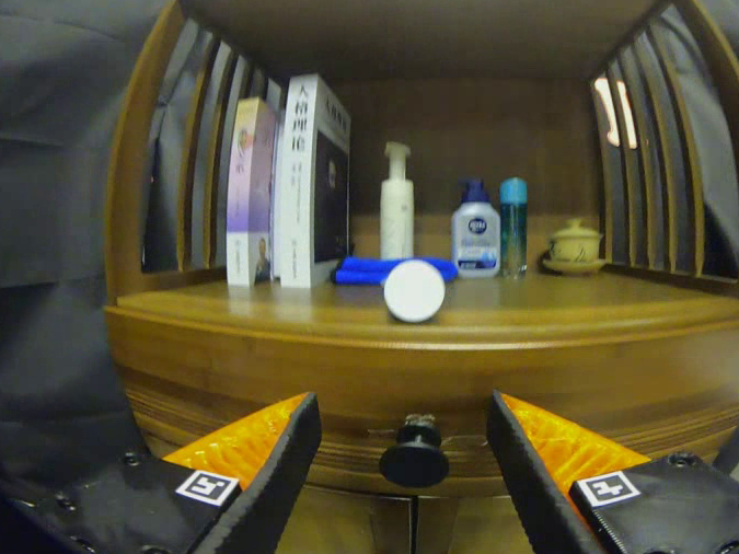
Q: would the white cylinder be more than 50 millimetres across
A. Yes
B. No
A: B.
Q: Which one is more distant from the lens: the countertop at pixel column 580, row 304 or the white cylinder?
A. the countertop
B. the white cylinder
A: A.
